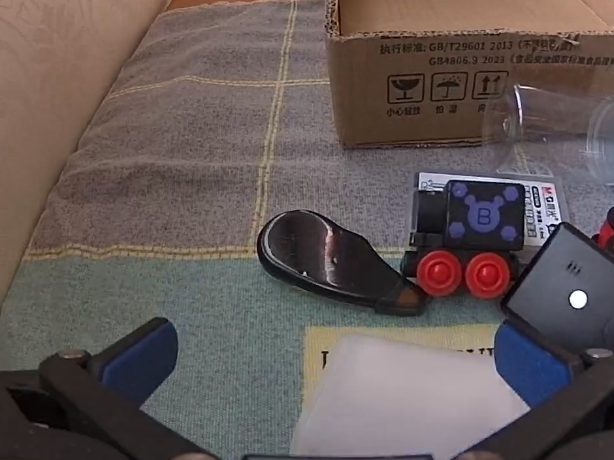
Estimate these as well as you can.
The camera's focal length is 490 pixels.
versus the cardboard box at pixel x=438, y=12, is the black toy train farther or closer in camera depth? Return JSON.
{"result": "closer"}
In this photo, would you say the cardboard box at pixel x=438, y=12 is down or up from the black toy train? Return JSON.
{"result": "up"}
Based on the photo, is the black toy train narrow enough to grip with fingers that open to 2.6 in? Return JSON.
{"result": true}
